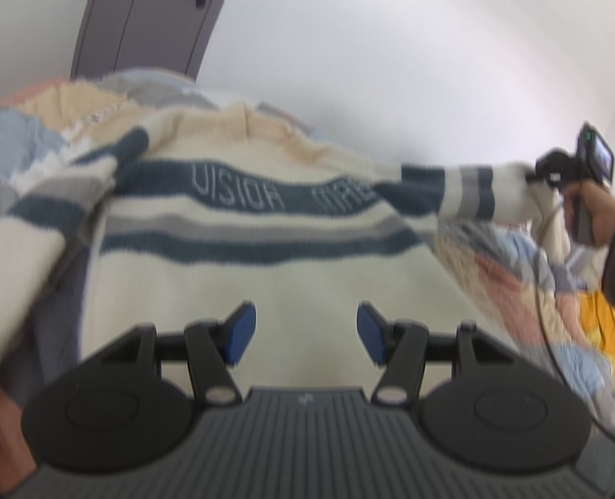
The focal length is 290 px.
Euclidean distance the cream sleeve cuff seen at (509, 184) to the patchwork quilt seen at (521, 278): 34.5 cm
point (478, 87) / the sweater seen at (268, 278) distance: 138.3 cm
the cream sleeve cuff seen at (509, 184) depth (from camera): 41.3 cm
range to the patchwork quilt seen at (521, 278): 61.6 cm
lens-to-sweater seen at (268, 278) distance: 27.8 cm
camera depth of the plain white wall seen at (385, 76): 111.0 cm
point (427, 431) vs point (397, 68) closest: point (427, 431)
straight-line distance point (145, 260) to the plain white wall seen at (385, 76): 127.6 cm
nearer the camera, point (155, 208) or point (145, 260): point (145, 260)
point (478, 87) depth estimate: 105.2 cm
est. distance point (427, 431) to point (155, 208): 29.7 cm
